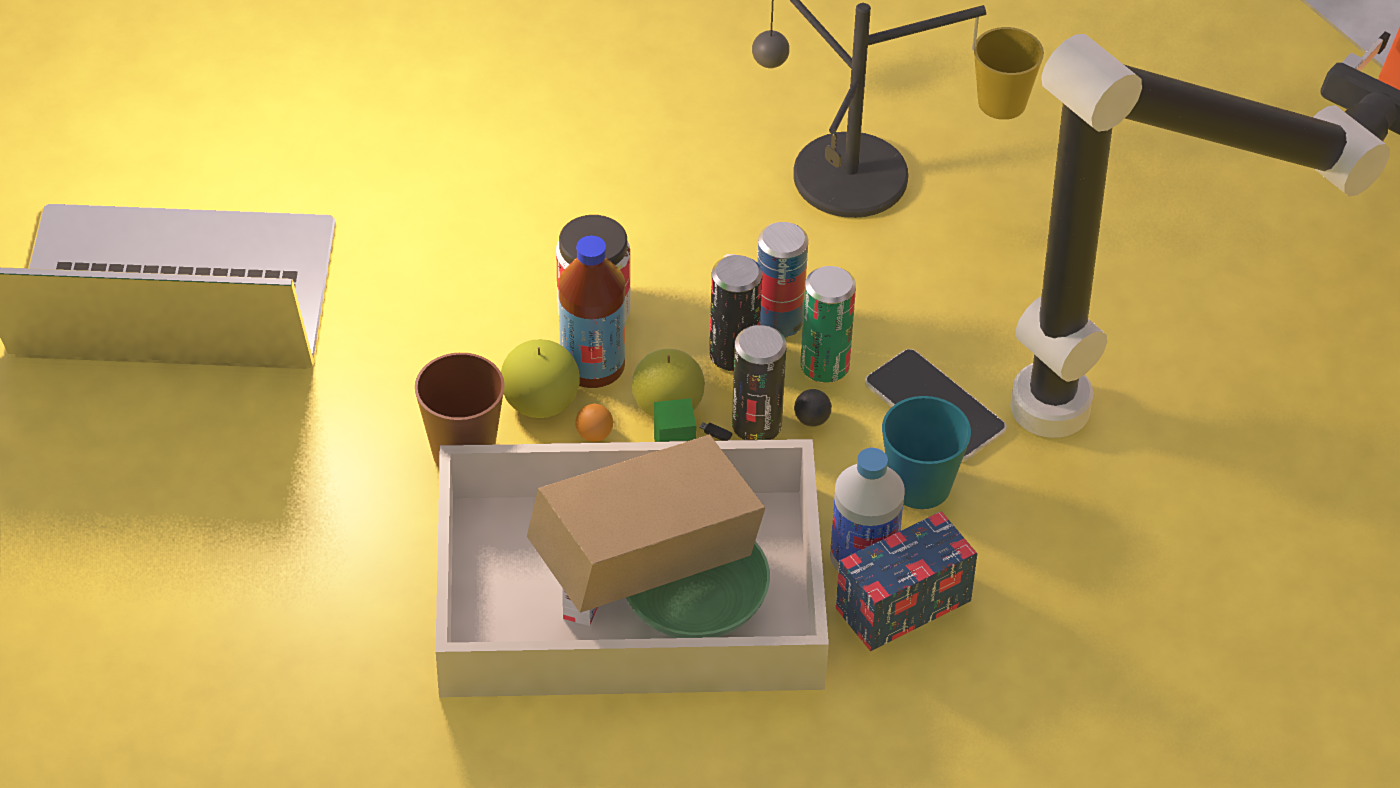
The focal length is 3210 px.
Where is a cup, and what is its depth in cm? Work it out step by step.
Position in the image: (1006, 70)
Endpoints: (1009, 27), (1009, 118)
Span in the image = 118 - 27 = 91 px
True span ≈ 10.1 cm
Distance = focal length · true span / span in the image = 3210 · 10.1 / 91 = 356.3 cm
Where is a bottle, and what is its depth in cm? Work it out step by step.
Position in the image: (593, 314)
Endpoints: (559, 312), (624, 312)
Span in the image = 624 - 559 = 65 px
True span ≈ 6.8 cm
Distance = focal length · true span / span in the image = 3210 · 6.8 / 65 = 335.8 cm
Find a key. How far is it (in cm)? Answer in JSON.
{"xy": [832, 154], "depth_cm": 345.6}
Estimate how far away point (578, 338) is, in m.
3.362
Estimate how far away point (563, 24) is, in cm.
379.1
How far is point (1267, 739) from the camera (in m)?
3.134
